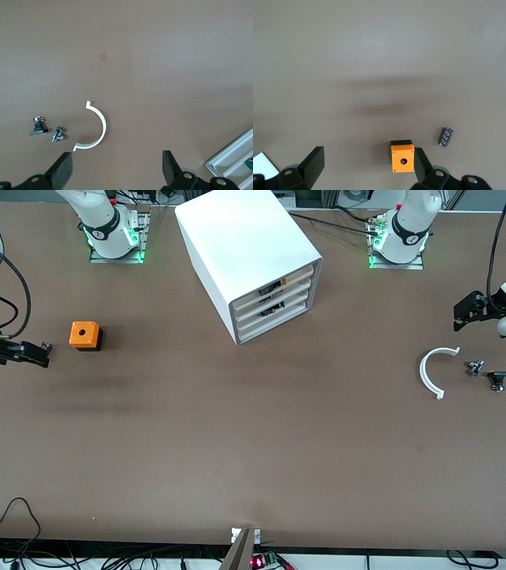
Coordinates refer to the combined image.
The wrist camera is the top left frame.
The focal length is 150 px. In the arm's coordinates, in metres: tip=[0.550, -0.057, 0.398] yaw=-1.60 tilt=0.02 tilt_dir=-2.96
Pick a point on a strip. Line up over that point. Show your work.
Strip: pixel (104, 124)
Where the gripper would land: (124, 102)
Offset right in the image ≈ -0.075 m
Offset up in the image ≈ -0.079 m
Image right, in the arm's axes = (cos(yaw), sin(yaw)) = (cos(-1.60), sin(-1.60)) = (-0.029, -1.000)
Image up, in the arm's axes = (-sin(yaw), cos(yaw)) = (1.000, -0.029)
Move = offset right * image right + offset up * image up = -0.075 * (-0.029, -1.000) + (-0.079) * (1.000, -0.029) = (-0.077, 0.077) m
New position = tip + move = (0.550, -0.057) + (-0.077, 0.077) = (0.473, 0.020) m
Length of the move = sqrt((-0.077)^2 + 0.077^2) = 0.109 m
Lined up already (within 0.02 m)? 0.109 >= 0.02, so no
